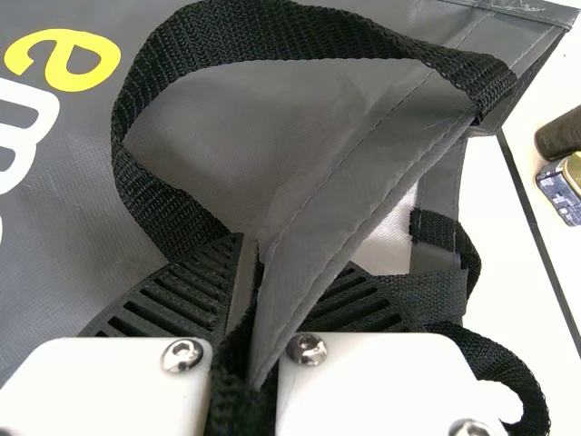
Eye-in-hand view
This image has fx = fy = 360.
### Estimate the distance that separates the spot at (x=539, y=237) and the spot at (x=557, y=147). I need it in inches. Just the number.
5.4

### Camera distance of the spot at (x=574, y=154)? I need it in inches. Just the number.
18.3

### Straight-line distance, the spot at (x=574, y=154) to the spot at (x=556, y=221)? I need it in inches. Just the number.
3.5

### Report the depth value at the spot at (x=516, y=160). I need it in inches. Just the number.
19.0

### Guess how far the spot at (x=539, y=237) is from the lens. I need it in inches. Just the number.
17.8

